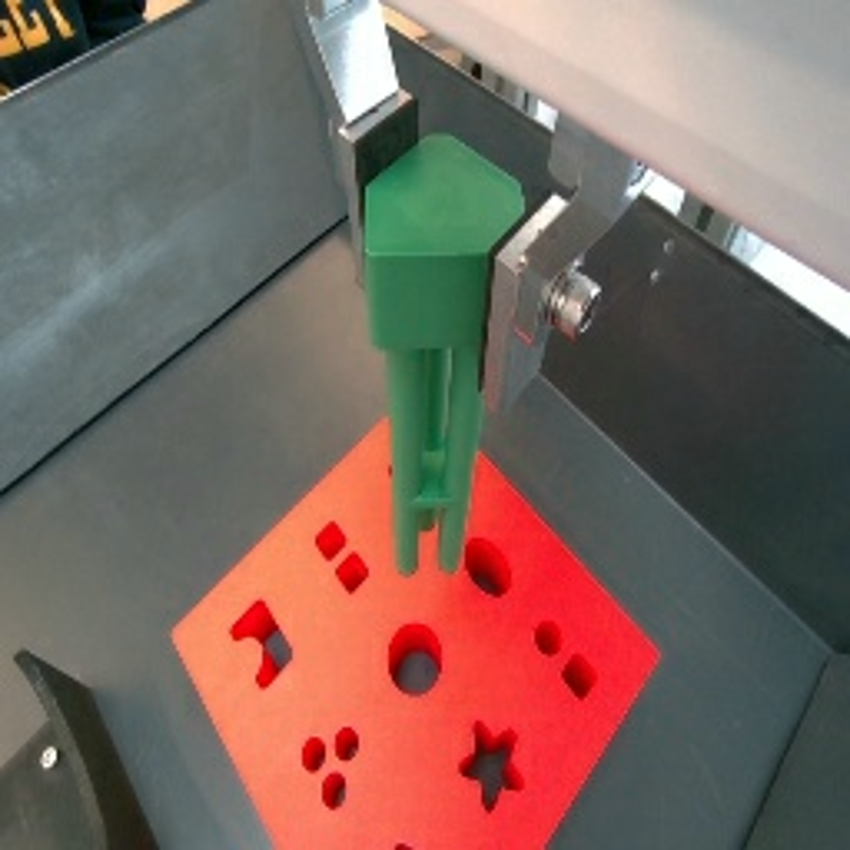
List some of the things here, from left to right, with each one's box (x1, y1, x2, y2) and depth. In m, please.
black plastic bracket: [0, 651, 156, 850], 0.344 m
red board with holes: [173, 425, 657, 850], 0.323 m

